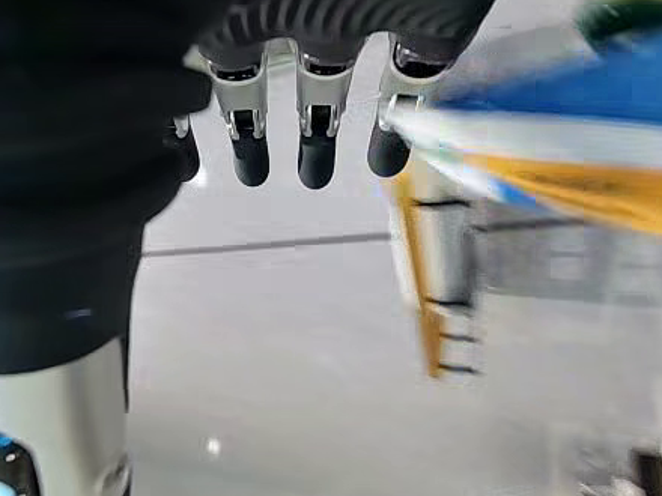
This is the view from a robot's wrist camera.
1. For the log: distance between pixel (83,307) and pixel (229,110)?
A) 17.3 cm
B) 11.3 cm
B
2. For the log: distance between pixel (303,166) and pixel (182,163)?
A) 14.6 cm
B) 88.7 cm
C) 48.6 cm
D) 26.6 cm
A
3. For the log: distance between pixel (497,87) and pixel (482,128)?
1.7 cm
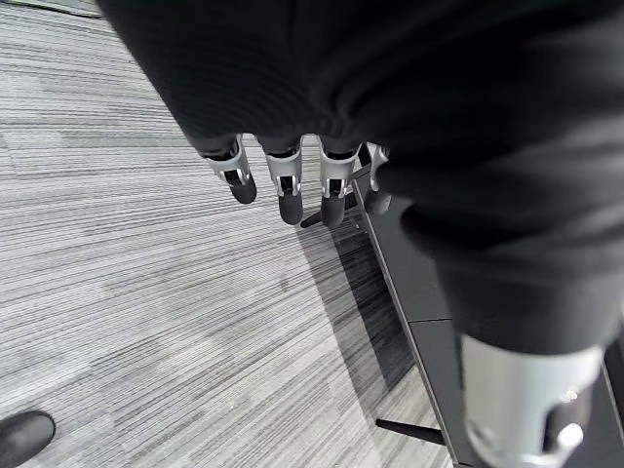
4. For the log: distance between pixel (135,40) and pixel (338,104)?
A) 4.5 cm
B) 1.6 cm
C) 2.2 cm
D) 3.1 cm
A
5. For the log: distance between pixel (539,353) and pixel (467,336)?
1.6 cm
6. For the log: distance between pixel (495,262) and pixel (246,293)?
A) 9.1 cm
B) 68.5 cm
C) 17.9 cm
D) 35.0 cm
B
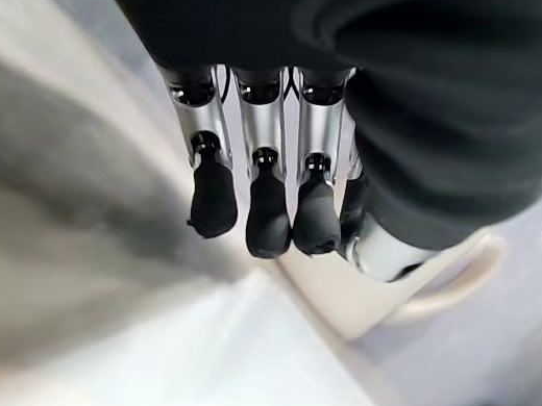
7. For the log: distance between pixel (372,108) and pixel (312,242)?
A) 3.6 cm
B) 5.7 cm
B
8. For the log: distance between pixel (532,20) and pixel (68,230)?
A) 10.9 cm
B) 7.5 cm
A
9. For the log: distance between pixel (142,191) and pixel (107,203)?
2.0 cm
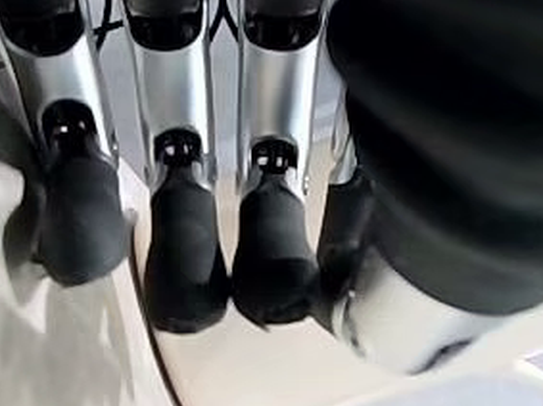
10. For the log: distance between pixel (432,163) and pixel (338,69)?
1.7 cm
11. For the log: distance between pixel (497,280) and pixel (517,290)?
0.4 cm
12. For the log: distance between pixel (114,353) and pixel (380,186)?
A) 4.3 cm
B) 8.7 cm
B
